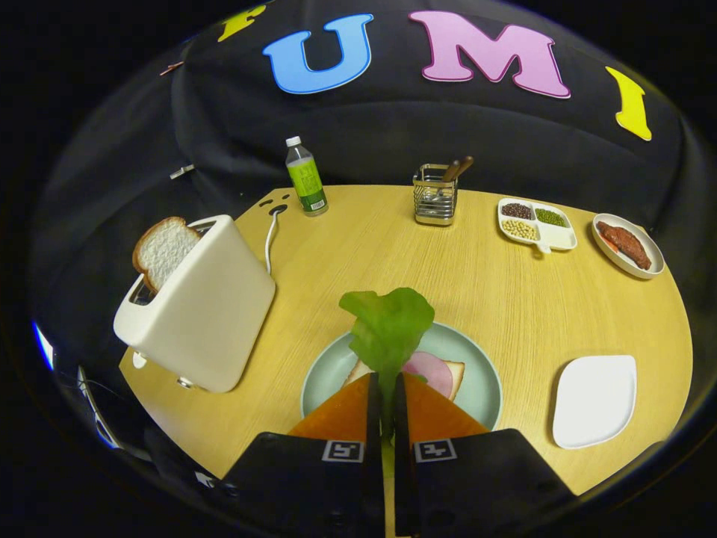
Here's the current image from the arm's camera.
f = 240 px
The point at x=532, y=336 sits 9.3 in from the camera.
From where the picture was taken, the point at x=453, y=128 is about 18.5 in away.
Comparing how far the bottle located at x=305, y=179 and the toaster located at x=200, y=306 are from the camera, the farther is the bottle.
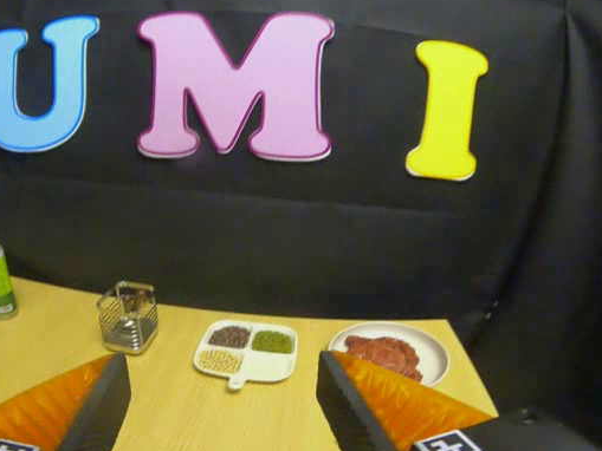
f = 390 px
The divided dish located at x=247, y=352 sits 23.6 in from the camera.
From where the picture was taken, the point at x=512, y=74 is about 27.6 in away.
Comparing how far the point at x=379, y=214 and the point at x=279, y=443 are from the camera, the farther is the point at x=379, y=214.
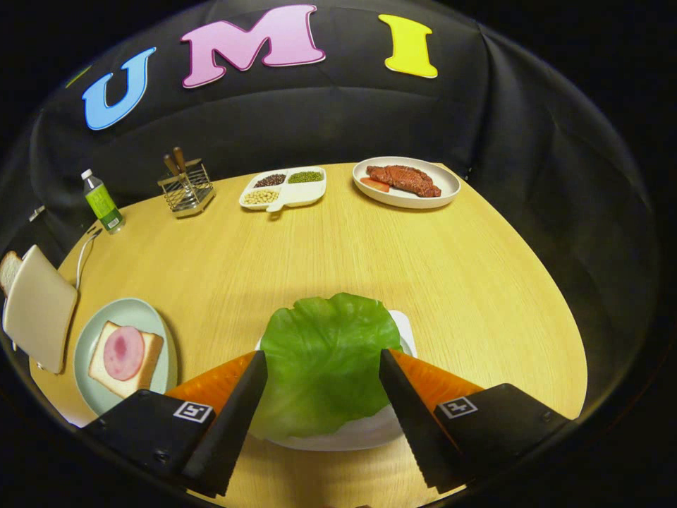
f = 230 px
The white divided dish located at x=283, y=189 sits 16.2 in from the camera.
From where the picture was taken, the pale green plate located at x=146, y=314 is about 7.8 in away.
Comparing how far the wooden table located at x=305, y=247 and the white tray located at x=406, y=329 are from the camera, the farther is the wooden table.
